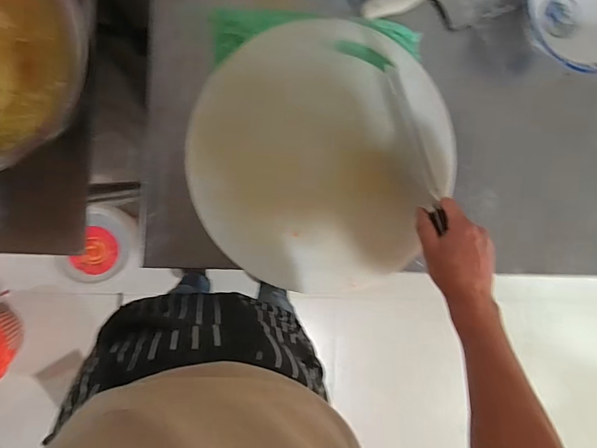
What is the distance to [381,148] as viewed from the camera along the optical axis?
543 mm

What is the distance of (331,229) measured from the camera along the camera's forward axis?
0.567 meters

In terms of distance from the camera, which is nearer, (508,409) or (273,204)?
(508,409)

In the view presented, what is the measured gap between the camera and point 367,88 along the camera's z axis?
1.740 ft

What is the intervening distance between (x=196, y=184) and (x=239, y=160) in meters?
0.067

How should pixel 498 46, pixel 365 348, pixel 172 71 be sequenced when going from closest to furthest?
pixel 172 71
pixel 498 46
pixel 365 348

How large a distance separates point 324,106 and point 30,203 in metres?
0.486

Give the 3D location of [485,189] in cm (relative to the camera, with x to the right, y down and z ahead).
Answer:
(29.2, -5.6, 60.2)

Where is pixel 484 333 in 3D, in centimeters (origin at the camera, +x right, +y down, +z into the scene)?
(20.1, 11.6, 42.9)

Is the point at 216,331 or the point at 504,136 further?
the point at 504,136

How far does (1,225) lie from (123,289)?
2.347ft

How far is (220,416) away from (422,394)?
0.407m

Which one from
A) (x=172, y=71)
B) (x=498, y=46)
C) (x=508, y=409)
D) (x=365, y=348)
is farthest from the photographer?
(x=365, y=348)

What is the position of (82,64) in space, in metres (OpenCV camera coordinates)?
(-0.246, -0.183, 0.432)

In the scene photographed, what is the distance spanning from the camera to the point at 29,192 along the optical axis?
24.15 inches

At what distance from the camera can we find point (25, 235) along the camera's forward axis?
63.1cm

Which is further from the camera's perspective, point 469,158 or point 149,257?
point 469,158

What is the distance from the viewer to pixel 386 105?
0.534 m

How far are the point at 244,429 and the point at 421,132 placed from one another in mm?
439

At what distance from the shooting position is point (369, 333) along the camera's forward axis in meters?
0.680

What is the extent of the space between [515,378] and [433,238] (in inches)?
6.51

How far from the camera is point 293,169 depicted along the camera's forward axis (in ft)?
1.803

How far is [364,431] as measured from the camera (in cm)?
64.7
